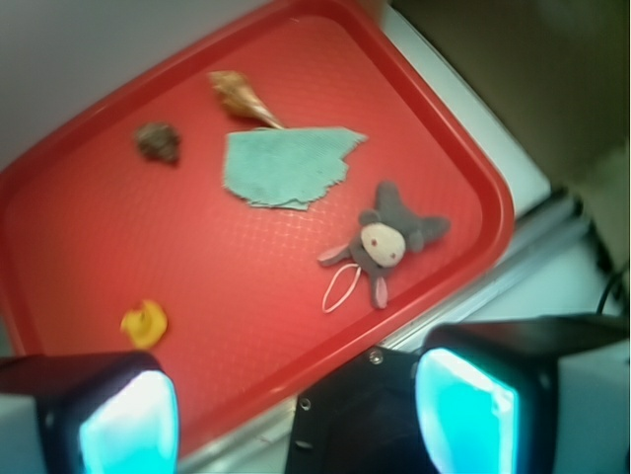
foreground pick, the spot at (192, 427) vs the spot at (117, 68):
spot at (192, 427)
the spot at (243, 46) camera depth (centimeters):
30.4
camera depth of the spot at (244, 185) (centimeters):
27.2
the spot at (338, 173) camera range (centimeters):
27.2
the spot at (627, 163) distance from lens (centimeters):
20.3
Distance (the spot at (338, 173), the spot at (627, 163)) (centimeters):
21.1
